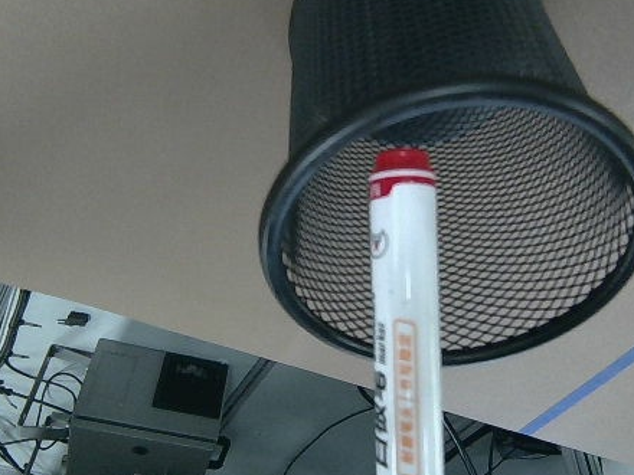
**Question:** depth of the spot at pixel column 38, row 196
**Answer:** about 27.3 cm

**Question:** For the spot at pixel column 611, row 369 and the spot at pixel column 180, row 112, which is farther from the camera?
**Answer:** the spot at pixel column 611, row 369

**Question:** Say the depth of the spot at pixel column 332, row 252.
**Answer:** about 19.3 cm

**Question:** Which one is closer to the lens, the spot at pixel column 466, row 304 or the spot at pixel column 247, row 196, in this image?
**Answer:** the spot at pixel column 466, row 304

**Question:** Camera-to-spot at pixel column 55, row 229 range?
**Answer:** about 28.6 cm

